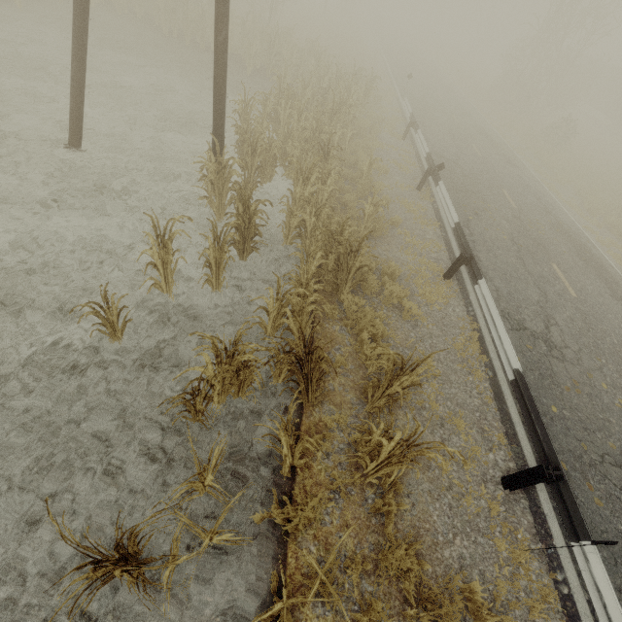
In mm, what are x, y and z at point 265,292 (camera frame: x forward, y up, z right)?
(6801, 414, -988)

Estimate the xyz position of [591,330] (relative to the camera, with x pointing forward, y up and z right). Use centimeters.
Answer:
(824, -53, 743)

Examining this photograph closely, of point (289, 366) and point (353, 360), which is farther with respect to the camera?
point (353, 360)

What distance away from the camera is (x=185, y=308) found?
600 centimetres

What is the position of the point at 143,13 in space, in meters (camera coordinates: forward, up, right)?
(17.72, 16.97, -9.55)

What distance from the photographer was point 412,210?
34.0 ft

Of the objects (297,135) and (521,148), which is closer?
(297,135)

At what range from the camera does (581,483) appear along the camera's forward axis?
5.26m

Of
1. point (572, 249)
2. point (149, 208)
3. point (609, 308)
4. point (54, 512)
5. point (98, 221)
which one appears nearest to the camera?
point (54, 512)

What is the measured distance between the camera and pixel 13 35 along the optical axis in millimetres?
11523

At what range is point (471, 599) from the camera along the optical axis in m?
3.89

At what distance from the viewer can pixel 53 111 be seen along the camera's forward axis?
361 inches

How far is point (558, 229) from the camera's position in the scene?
1233cm

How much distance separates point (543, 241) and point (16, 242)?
15001 millimetres

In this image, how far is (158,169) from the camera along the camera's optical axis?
8711 mm

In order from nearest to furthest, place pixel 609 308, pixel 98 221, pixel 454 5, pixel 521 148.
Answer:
pixel 98 221
pixel 609 308
pixel 521 148
pixel 454 5

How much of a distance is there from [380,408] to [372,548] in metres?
1.89

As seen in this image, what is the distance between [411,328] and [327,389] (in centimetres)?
259

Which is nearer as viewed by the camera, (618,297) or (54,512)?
(54,512)

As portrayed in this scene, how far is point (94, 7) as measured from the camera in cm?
1598

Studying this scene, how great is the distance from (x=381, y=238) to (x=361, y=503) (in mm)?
6721

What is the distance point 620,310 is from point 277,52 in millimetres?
18255

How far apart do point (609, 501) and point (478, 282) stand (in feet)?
14.9
